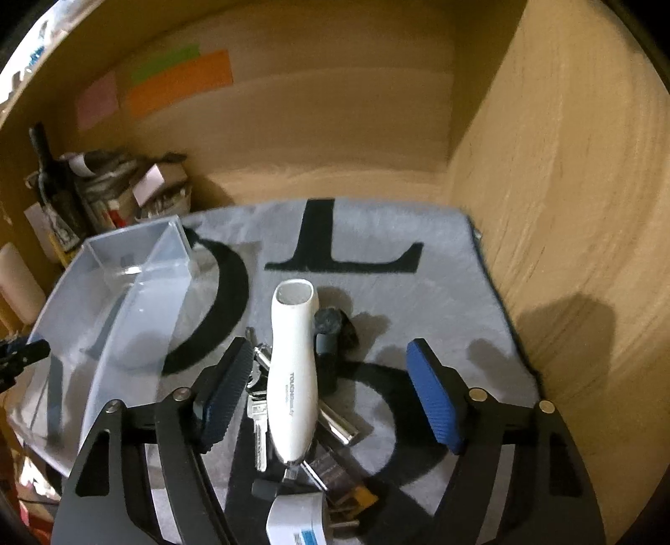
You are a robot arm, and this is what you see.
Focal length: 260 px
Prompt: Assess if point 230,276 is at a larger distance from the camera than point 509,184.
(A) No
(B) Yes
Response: B

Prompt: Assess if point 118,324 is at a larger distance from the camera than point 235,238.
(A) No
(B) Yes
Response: A

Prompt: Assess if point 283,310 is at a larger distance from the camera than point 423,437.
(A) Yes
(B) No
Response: A

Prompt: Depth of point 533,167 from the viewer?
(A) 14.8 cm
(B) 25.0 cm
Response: A

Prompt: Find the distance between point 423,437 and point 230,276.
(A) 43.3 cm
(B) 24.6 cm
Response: B

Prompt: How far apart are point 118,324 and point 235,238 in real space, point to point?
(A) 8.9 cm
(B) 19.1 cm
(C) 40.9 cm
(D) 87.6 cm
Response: B

